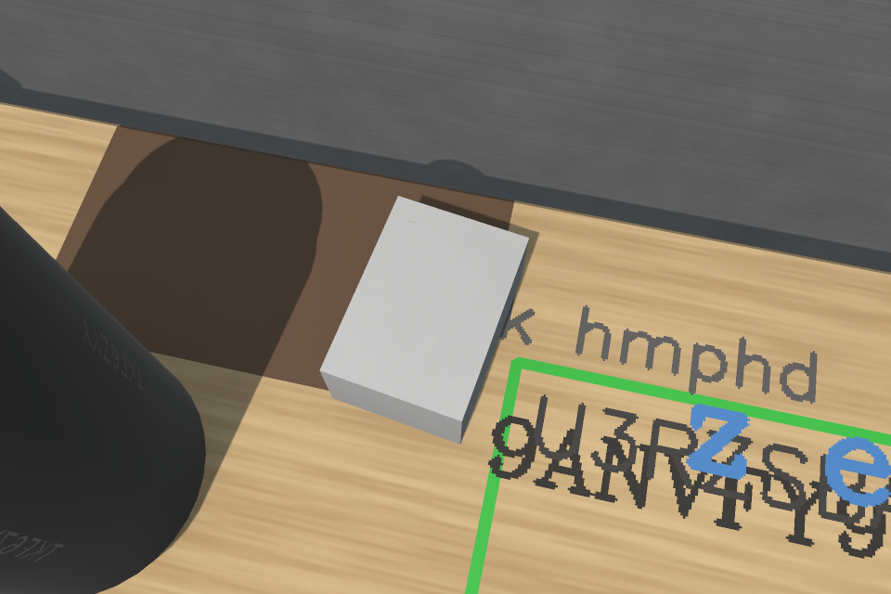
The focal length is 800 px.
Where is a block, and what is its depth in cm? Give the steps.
Location: (426, 318)
Opposite edges: (386, 416), (459, 215)
Size in pixels = sqrt((459 - 386)^2 + (416 - 215)^2) = 214 px
Actual size ≈ 6.1 cm
Depth = focal length * actual size / size in pixels = 800 * 6.1 / 214 = 22.8 cm
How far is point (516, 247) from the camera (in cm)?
22.8
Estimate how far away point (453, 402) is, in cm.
21.0
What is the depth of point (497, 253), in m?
0.227
